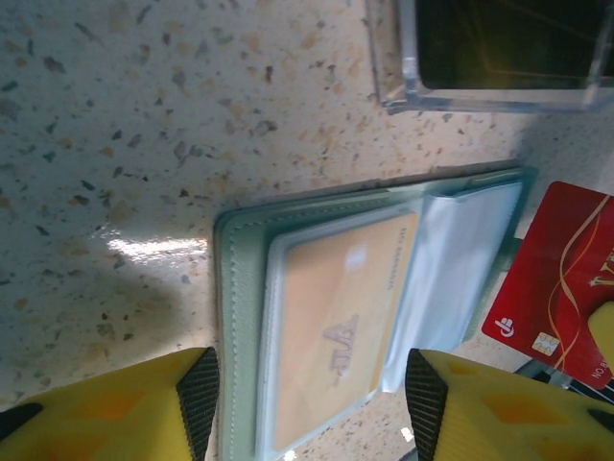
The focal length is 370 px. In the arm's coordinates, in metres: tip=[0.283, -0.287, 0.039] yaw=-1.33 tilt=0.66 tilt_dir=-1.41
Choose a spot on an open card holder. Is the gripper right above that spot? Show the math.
Open card holder: pixel (452, 259)
Where the gripper would land: (270, 322)
Error right in the image ≈ 0.090 m
Error up in the image ≈ -0.015 m, ignoring height (the point only appears above the landing spot because of the viewpoint)
Image right, in the arm's axes = (cos(yaw), sin(yaw)) = (cos(-1.33), sin(-1.33)) = (0.238, -0.971)
Image up, in the arm's axes = (-sin(yaw), cos(yaw)) = (0.971, 0.238)
Move = error right × image right + error up × image up = 0.090 × (0.238, -0.971) + (-0.015) × (0.971, 0.238) = (0.007, -0.091) m
New position = tip + move = (0.283, -0.287) + (0.007, -0.091) = (0.290, -0.378) m
Length of the move = √(0.007² + (-0.091)²) = 0.091 m
Lined up (within 0.02 m)? 0.091 ≥ 0.02, so no
